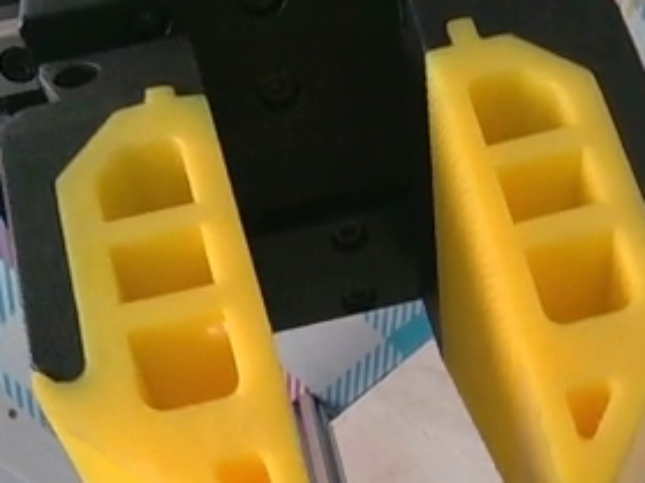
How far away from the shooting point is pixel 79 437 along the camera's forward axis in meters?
0.10

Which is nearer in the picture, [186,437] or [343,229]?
[186,437]

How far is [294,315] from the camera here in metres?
0.17

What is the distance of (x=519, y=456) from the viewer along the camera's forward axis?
0.11 metres

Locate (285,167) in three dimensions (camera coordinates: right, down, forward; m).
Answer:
(-0.006, -0.012, 0.151)

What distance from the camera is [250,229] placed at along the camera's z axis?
0.513 ft

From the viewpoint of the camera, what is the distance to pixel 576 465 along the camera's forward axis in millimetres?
93

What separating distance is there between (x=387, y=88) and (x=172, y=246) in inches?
2.01

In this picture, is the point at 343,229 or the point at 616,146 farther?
the point at 343,229

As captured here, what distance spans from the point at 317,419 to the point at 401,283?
2.212 ft

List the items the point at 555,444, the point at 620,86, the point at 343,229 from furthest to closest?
1. the point at 343,229
2. the point at 620,86
3. the point at 555,444

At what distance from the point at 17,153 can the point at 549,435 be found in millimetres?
73

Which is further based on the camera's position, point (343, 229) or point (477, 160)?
point (343, 229)

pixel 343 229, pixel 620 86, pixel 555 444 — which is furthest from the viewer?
pixel 343 229

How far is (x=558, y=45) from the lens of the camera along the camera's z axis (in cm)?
12.1

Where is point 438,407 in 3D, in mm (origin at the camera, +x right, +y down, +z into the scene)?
(92, 133, 711)

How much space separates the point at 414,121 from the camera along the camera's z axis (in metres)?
0.14

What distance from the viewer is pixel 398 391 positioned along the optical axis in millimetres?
761

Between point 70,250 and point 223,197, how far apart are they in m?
0.02

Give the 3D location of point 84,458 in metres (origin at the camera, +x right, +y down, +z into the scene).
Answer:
(-0.026, 0.024, 0.097)

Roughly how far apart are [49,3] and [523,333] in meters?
0.08

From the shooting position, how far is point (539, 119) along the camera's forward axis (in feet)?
0.40

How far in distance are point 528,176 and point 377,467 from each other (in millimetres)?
627
